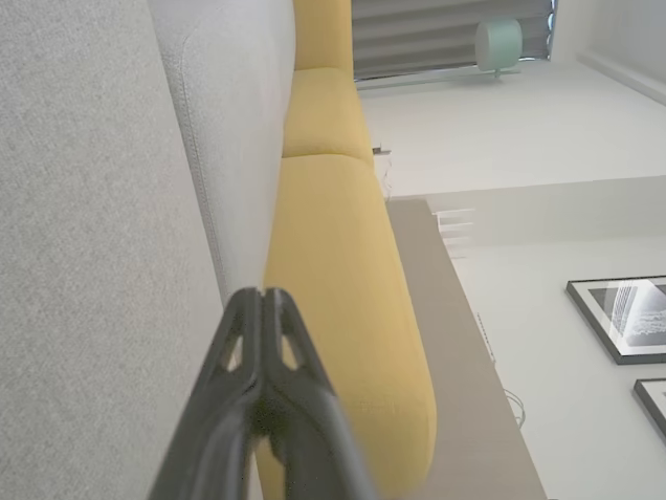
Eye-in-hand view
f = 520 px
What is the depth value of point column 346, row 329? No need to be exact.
Approximately 98 cm

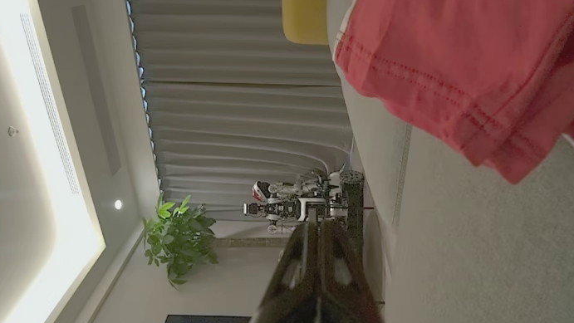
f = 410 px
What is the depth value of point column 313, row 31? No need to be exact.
Approximately 263 cm

